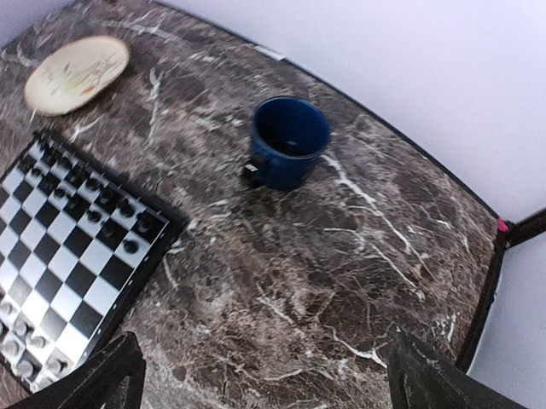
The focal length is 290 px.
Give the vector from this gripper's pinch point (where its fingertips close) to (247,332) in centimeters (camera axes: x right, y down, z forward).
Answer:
(-1.9, 8.5, 20.0)

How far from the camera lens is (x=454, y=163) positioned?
1.449 ft

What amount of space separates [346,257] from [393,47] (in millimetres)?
319

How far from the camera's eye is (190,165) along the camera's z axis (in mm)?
369

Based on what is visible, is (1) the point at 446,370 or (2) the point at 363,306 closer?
(1) the point at 446,370

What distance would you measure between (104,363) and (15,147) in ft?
1.522

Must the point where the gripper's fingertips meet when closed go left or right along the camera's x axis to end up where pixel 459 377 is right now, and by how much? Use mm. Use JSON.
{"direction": "right", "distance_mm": 53}

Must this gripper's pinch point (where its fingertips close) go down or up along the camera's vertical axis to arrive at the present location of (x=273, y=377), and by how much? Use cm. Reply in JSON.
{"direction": "down", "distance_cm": 13.3}

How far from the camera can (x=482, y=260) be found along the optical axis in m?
0.372

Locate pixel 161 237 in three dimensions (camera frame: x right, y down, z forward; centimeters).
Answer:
(-11.4, 3.6, 30.8)

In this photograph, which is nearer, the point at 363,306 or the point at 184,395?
the point at 184,395

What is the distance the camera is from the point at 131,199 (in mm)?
320

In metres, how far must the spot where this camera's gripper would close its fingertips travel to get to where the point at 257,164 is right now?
0.221

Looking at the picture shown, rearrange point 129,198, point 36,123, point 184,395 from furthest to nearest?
1. point 36,123
2. point 129,198
3. point 184,395

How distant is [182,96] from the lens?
1.370 feet

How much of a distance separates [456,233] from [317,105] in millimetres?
301

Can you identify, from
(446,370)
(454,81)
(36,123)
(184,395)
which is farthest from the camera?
(36,123)

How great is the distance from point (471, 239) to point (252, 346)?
1.207 feet

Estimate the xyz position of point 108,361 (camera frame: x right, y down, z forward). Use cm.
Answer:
(-4.8, 4.8, 7.2)

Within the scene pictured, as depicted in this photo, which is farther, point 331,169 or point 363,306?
point 331,169

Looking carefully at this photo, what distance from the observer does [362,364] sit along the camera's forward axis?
11.47 inches

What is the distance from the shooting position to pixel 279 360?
0.933 ft

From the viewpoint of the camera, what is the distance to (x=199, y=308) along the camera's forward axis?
0.974 ft

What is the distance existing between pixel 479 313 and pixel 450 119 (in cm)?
30.6

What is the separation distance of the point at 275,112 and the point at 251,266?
18.4cm

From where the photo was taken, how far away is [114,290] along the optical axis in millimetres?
274

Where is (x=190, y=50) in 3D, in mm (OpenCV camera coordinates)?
(-135, -280, 469)
